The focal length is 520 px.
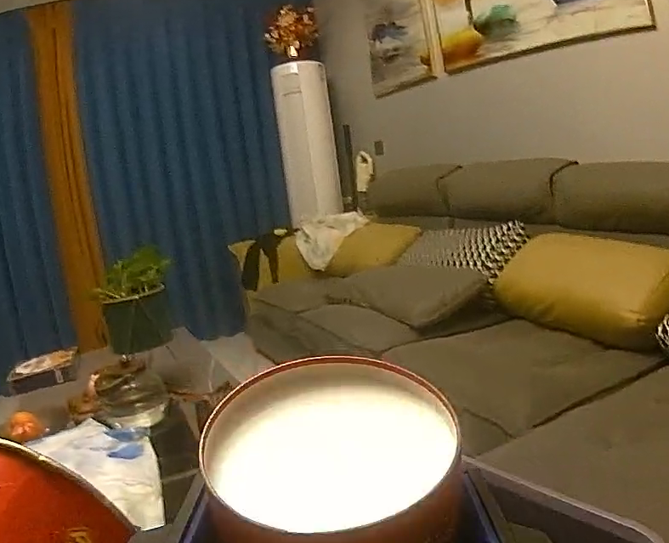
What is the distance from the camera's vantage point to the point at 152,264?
1.435m

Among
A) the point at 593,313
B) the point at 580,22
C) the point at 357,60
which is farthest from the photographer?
the point at 357,60

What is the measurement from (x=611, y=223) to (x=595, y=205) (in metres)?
0.084

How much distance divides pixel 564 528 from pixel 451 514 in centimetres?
18.9

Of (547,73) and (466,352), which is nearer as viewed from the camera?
(466,352)

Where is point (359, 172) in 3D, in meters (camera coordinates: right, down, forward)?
(0.158, -0.650, 3.382)

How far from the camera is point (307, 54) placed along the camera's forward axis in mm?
3360

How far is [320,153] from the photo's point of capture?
3.291 metres

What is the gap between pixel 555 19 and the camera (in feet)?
5.963

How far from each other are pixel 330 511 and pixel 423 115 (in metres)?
2.836

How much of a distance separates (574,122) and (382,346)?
1194 millimetres

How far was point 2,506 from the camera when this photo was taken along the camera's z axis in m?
0.125

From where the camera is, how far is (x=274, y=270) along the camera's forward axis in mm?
2775

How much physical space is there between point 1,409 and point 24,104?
1.839m

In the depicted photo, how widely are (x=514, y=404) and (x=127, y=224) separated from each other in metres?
2.678

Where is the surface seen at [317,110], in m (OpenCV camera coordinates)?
(-0.107, -1.032, 3.258)

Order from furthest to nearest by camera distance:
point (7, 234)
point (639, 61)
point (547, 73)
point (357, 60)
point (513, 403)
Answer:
1. point (357, 60)
2. point (7, 234)
3. point (547, 73)
4. point (639, 61)
5. point (513, 403)

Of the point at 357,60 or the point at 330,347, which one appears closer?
the point at 330,347

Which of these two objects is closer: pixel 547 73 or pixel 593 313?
pixel 593 313

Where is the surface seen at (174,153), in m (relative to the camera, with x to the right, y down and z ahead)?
(-1.005, -0.775, 3.196)

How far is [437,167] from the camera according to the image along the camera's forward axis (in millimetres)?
2549

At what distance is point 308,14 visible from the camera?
3.273 metres

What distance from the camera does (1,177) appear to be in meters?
2.710
